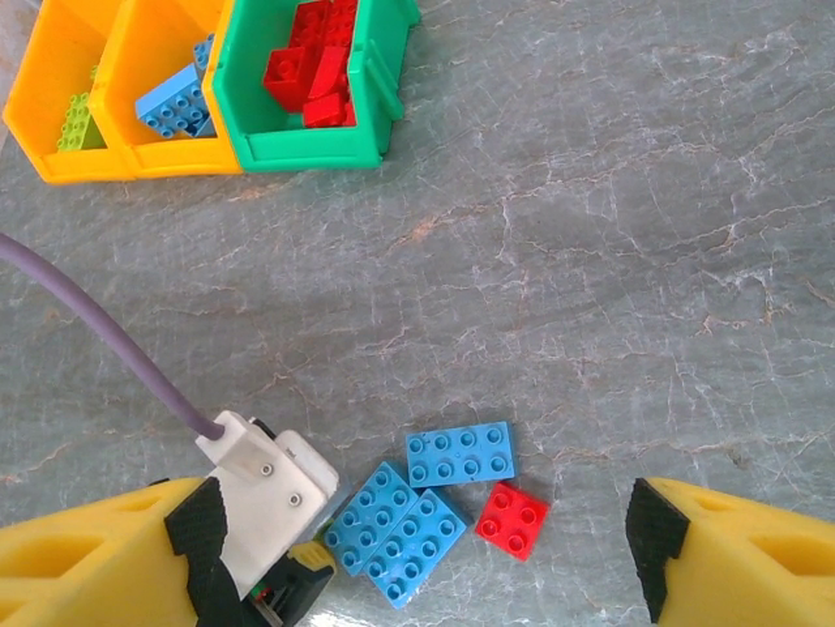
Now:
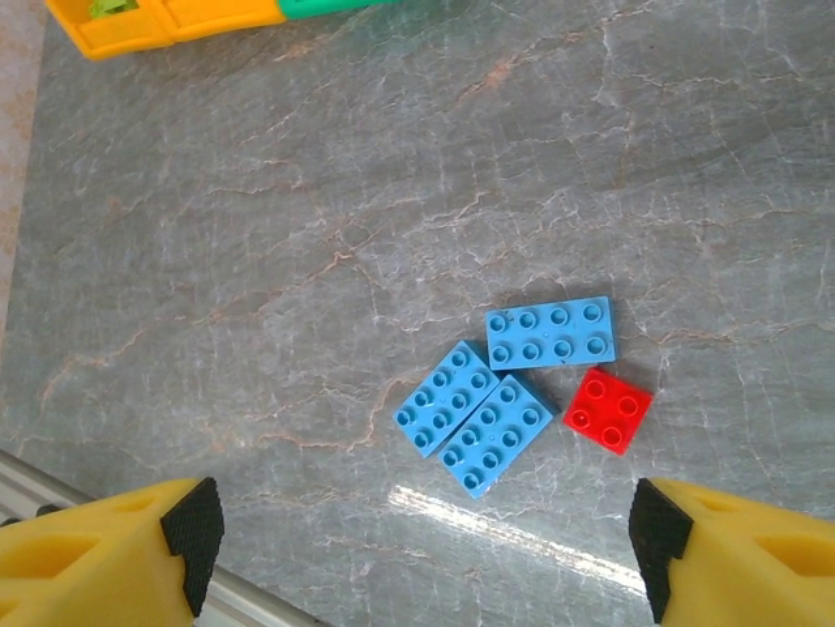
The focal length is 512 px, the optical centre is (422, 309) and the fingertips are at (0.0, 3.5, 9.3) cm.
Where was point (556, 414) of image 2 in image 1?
[469, 525]
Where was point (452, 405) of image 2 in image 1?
[376, 522]
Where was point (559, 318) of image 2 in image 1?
[467, 440]
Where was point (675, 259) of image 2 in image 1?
[562, 389]
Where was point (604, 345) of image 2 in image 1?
[505, 463]
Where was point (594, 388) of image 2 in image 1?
[500, 500]
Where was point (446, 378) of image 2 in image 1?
[371, 496]
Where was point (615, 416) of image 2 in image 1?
[518, 525]
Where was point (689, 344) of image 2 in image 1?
[576, 460]
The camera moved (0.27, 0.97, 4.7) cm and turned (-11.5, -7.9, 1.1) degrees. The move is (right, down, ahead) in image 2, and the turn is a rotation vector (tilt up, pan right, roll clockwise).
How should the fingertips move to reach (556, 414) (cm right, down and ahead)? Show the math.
Same point in image 1: (469, 525)
Lens distortion: small
With the camera's turn undone = (469, 525) rotated by (11.5, 7.9, -1.1) degrees = (540, 414)
Parallax in x = 540 - 556 = -16 px
Pixels from centre = 540 - 422 = 118 px
Depth = (focal length · move right - pixels from centre · move ahead) / parallax = (512 · 0.27 - 118 · 4.7) / (-16) = (138.24 - 554.6) / (-16) = -416.36 / (-16) = 26.0 cm
Right of the camera = (x - centre x) · depth / focal length = (556 - 422) · 26.0 / 512 = 6.8 cm
Down from the camera = (y - centre y) · depth / focal length = (414 - 309) · 26.0 / 512 = 5.3 cm
From the fingertips = (right, down, depth) - fingertips = (6.8, 5.3, 26.0) - (0.0, 3.5, 9.3) = (6.8, 1.8, 16.7) cm
Between the fingers? no
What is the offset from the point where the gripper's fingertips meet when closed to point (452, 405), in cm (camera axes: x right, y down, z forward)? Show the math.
Same point in image 1: (376, 522)
Lens distortion: small
With the camera's turn undone = (376, 522) rotated by (11.5, 7.9, -1.1) degrees = (450, 409)
Parallax in y = 409 - 405 = 4 px, too small to triangulate
Depth by eye ≈ 27.8 cm
Right of the camera = (x - centre x) · depth / focal length = (452 - 422) · 27.8 / 512 = 1.6 cm
Down from the camera = (y - centre y) · depth / focal length = (405 - 309) · 27.8 / 512 = 5.2 cm
From the fingertips = (right, down, depth) - fingertips = (1.6, 5.2, 27.8) - (0.0, 3.5, 9.3) = (1.6, 1.7, 18.5) cm
Between the fingers? no
